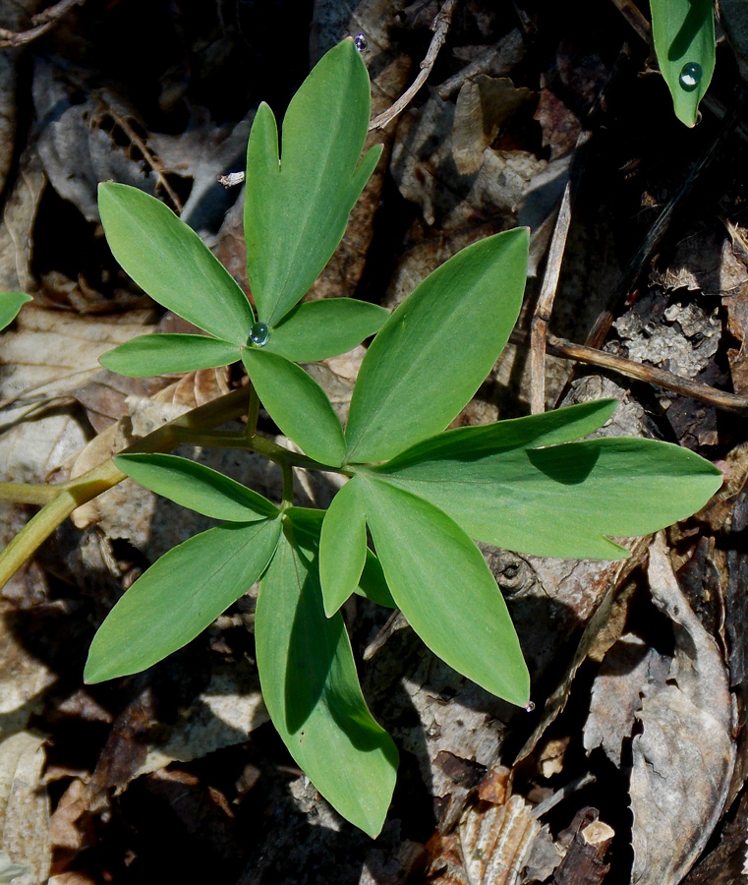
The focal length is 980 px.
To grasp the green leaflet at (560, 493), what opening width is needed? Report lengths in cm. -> 1.5 centimetres
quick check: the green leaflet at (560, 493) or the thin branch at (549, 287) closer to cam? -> the green leaflet
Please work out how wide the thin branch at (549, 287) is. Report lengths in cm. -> 0.2 centimetres
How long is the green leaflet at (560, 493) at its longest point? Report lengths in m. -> 0.034 metres
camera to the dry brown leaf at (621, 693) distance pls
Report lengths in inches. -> 5.0 inches
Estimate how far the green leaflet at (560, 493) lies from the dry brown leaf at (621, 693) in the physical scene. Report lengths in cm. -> 4.1 centimetres
